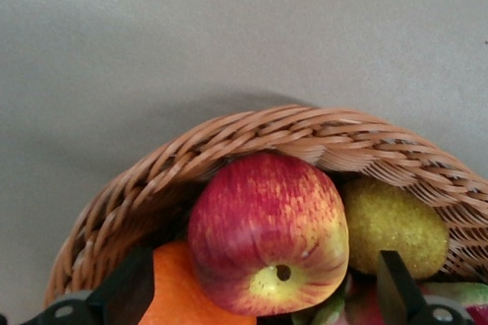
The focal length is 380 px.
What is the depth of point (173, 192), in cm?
18.2
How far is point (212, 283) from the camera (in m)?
0.154
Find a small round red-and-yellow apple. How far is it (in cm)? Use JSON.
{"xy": [269, 232], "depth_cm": 14.4}
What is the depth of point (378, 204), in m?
0.190
